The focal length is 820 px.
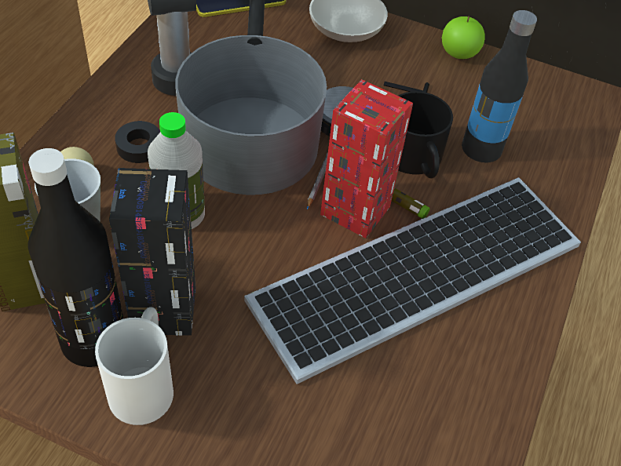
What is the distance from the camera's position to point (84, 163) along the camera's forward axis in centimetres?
101.1

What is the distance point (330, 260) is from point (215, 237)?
6.08 inches

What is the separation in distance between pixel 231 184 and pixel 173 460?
384 mm

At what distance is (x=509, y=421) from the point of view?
92.4 centimetres

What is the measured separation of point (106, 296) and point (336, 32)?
63.2 centimetres

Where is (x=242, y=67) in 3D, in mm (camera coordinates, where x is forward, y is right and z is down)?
(1181, -99, -239)

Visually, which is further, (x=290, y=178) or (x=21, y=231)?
(x=290, y=178)

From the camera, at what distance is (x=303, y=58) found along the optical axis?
113.4 centimetres

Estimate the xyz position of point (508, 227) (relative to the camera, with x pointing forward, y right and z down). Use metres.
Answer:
(1.083, 0.263, -0.008)

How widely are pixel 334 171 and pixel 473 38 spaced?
0.411m

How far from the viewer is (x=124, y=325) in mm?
857

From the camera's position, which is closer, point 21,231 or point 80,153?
point 21,231

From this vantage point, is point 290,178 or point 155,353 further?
point 290,178

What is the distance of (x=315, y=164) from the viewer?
3.785 ft

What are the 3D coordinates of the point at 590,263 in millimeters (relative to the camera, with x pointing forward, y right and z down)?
(2152, 739, 82)

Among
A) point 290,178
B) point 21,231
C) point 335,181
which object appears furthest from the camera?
point 290,178

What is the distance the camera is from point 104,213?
1072mm

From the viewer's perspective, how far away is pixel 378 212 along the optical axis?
1066 mm

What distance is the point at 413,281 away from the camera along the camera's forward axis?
101.7 cm

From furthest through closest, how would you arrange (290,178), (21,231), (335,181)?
(290,178), (335,181), (21,231)

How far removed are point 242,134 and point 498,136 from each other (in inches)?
14.51

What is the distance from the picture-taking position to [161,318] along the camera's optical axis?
36.79 inches

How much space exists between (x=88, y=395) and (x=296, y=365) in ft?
0.770
